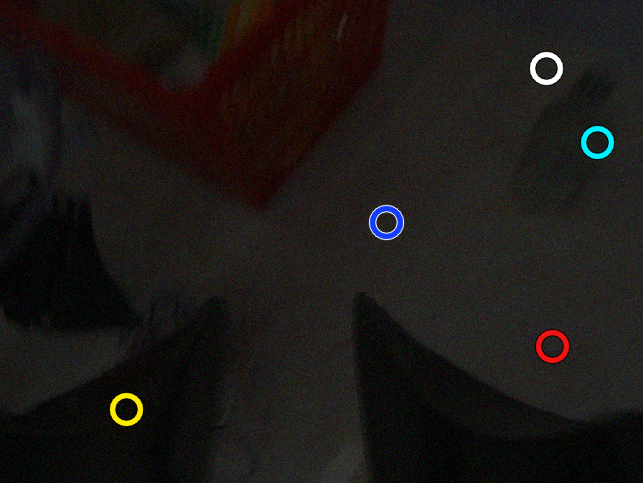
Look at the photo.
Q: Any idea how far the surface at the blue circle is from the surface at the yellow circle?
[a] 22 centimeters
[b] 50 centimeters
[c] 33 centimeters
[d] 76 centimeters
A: b
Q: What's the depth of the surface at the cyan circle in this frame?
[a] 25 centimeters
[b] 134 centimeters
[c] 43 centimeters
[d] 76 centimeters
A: c
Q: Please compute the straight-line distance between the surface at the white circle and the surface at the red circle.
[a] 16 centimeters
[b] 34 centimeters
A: b
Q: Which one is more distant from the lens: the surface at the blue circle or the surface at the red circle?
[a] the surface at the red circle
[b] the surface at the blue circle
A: b
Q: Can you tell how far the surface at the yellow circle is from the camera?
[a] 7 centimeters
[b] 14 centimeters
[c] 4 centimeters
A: a
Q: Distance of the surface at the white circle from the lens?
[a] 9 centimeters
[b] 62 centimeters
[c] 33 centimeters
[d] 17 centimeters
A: b
